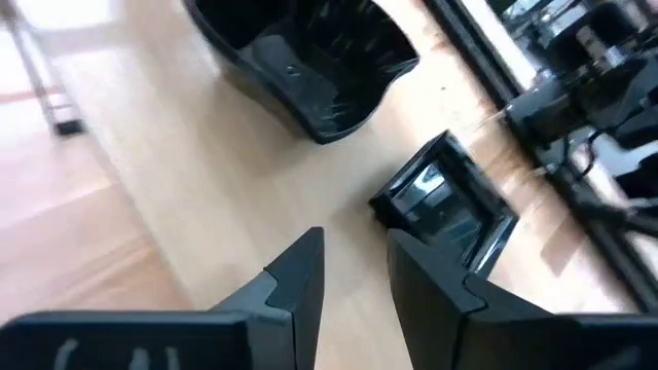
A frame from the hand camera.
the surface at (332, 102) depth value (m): 0.179
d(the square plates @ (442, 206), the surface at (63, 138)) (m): 0.286
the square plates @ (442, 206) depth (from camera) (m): 0.177
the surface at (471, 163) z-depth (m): 0.191
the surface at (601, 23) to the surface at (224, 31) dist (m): 0.342
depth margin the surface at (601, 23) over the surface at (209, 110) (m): 0.144
